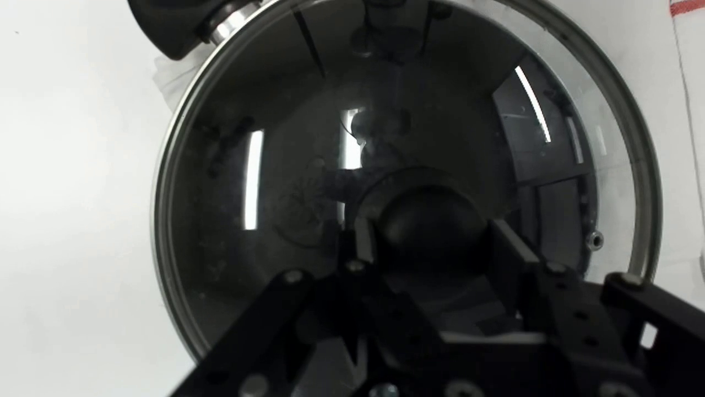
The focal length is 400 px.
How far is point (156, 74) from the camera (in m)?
0.320
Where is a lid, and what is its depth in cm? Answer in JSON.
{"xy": [358, 95], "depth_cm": 20.6}
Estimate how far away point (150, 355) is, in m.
0.352
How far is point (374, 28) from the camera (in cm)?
20.0
